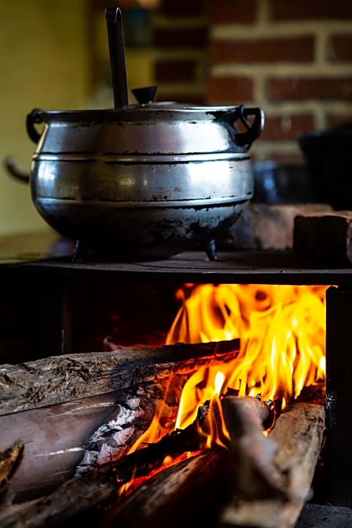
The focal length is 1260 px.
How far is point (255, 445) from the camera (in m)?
1.530
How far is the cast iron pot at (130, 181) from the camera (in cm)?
180.4
